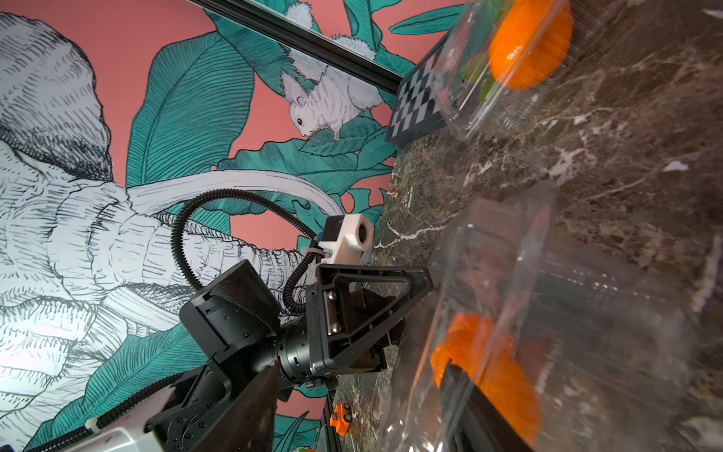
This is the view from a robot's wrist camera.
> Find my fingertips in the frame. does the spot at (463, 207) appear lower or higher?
higher
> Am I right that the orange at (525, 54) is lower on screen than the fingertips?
no
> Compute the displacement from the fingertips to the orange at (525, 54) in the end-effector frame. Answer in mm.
right by 127 mm / up by 115 mm / forward by 169 mm
